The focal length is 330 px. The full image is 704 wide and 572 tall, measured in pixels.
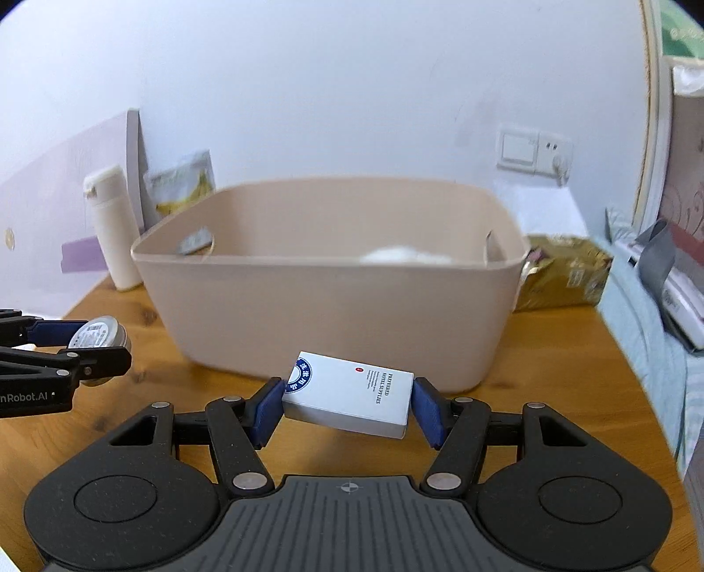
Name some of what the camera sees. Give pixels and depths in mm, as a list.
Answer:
- tub (334, 308): 186 mm

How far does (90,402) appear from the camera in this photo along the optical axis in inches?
9.23

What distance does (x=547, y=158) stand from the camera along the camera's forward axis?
0.526 metres

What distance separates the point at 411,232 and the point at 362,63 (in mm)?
393

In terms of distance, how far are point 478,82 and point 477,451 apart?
2.116 feet

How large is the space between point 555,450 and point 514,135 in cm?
64.8

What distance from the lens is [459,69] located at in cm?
46.2

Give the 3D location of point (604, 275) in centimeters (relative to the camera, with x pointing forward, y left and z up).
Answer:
(29.4, -29.4, 4.0)

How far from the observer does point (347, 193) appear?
0.345 meters

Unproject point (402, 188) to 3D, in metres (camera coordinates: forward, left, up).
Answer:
(0.330, -0.057, 0.129)

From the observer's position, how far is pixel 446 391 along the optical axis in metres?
0.228

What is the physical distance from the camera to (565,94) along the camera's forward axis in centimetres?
44.0

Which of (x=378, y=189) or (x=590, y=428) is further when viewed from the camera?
(x=378, y=189)

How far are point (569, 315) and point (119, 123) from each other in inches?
35.82

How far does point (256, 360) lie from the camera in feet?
0.770

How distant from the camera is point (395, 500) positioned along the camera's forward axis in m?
0.052

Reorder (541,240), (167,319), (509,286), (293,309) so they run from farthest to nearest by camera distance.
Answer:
(541,240) → (167,319) → (293,309) → (509,286)

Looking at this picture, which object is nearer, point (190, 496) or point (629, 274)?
point (190, 496)
